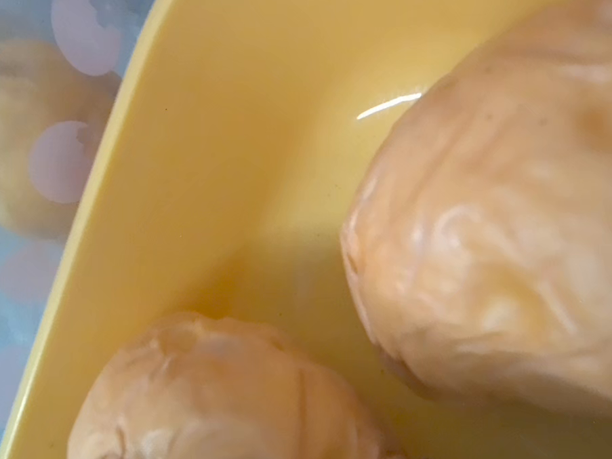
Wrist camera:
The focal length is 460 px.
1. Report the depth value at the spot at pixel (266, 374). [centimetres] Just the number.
8.7
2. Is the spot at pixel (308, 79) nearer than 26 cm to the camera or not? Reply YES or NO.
YES.
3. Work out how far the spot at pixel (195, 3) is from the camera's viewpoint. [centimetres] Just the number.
10.0
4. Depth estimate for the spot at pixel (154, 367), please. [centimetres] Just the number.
8.8
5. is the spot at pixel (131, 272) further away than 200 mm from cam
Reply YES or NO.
NO.
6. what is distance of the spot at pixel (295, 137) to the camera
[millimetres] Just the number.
134
